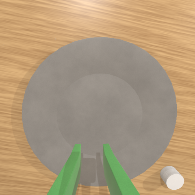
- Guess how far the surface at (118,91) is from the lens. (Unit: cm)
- 25.1 cm or so.
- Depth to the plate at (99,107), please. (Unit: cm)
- Looks like 25.4 cm.
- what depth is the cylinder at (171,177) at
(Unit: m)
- 0.267 m or so.
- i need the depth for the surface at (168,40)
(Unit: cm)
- About 24.5 cm.
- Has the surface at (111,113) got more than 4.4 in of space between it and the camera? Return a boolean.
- true
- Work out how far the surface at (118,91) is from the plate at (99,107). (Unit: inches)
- It comes to 1.6 in.
